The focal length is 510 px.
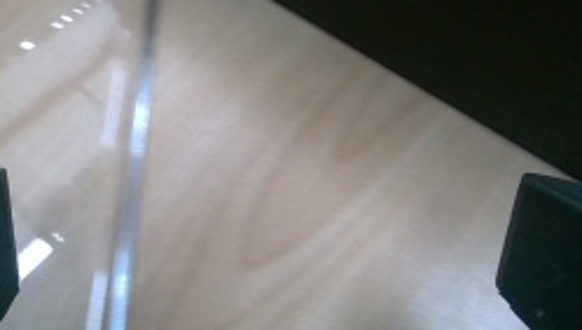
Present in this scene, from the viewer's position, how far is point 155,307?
0.114m

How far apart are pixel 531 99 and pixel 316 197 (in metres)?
0.056

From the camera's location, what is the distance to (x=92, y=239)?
12.0 cm

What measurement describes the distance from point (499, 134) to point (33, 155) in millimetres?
126

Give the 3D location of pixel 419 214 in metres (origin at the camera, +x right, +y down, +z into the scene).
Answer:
(0.032, 0.012, 0.134)

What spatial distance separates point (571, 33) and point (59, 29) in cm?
13.5

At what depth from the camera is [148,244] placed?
121mm

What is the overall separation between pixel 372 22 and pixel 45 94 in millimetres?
95

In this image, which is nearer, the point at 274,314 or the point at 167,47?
the point at 274,314

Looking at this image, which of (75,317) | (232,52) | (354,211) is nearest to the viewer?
(75,317)

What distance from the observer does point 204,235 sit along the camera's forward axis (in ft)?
0.408

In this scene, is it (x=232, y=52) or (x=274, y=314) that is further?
(x=232, y=52)

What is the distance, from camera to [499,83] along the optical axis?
0.135 meters

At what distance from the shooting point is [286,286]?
121 mm

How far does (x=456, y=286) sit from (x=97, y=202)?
0.090m

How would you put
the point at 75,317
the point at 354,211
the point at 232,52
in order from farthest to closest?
the point at 232,52 → the point at 354,211 → the point at 75,317

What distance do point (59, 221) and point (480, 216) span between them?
106 mm

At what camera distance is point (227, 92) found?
0.478 feet

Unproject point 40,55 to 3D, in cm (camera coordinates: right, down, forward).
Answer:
(-7.6, -3.4, 14.5)

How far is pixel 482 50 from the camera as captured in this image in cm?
13.1

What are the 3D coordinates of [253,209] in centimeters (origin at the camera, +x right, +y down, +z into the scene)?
(-1.0, 1.1, 12.9)

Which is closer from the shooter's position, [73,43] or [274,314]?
[274,314]

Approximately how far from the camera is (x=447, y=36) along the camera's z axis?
0.134 m
